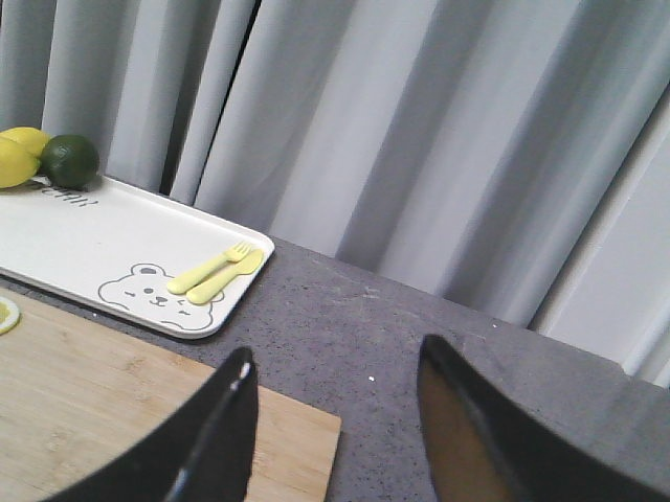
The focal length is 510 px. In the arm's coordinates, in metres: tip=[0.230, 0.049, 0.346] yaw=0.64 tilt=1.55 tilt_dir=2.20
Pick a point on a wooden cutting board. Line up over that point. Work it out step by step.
Wooden cutting board: pixel (87, 389)
Where the gripper would land: below the picture
Offset right in the picture ≈ -0.129 m
Offset up in the picture ≈ 0.212 m
Picture right, in the arm's axes = (cos(yaw), sin(yaw)) = (cos(0.64), sin(0.64)) = (0.802, 0.597)
Picture up, in the arm's axes = (-sin(yaw), cos(yaw)) = (-0.597, 0.802)
Move = offset right × picture right + offset up × picture up = -0.129 × (0.802, 0.597) + 0.212 × (-0.597, 0.802) = (-0.230, 0.093) m
Target = tip + move = (0.230, 0.049) + (-0.230, 0.093) = (0.000, 0.142) m
Length of the move = √((-0.230)² + 0.093²) = 0.248 m
Already lined up (within 0.02 m)? 0.248 ≥ 0.02, so no
